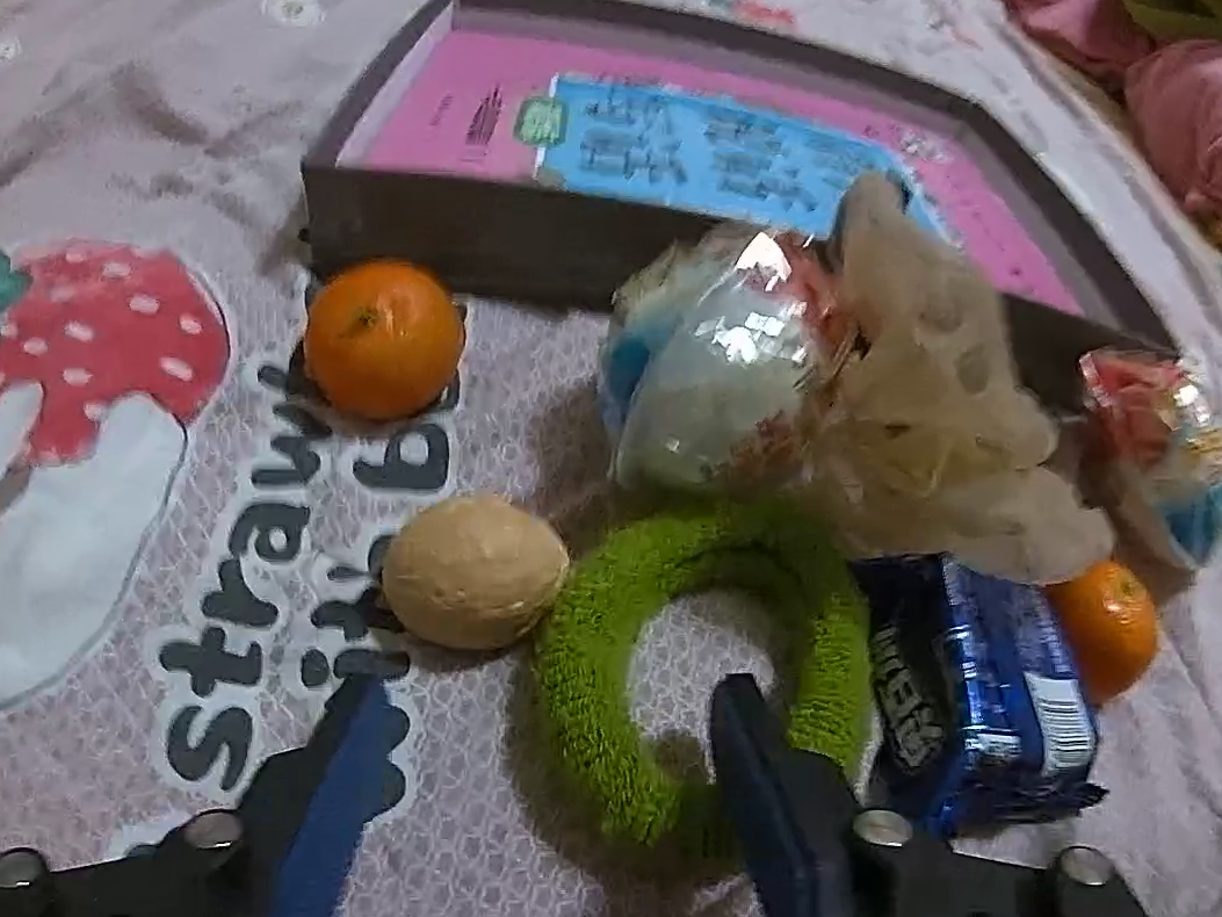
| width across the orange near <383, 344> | 1.5 inches |
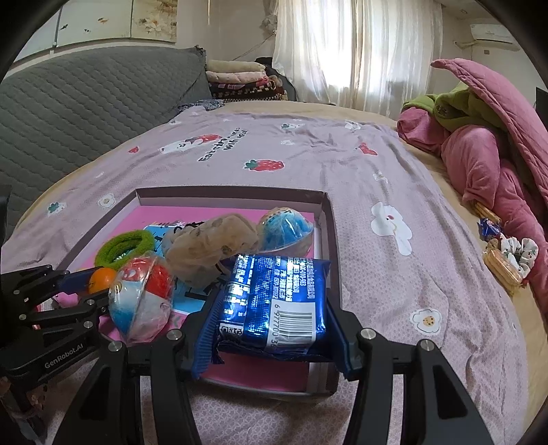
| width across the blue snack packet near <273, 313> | 1.9 inches |
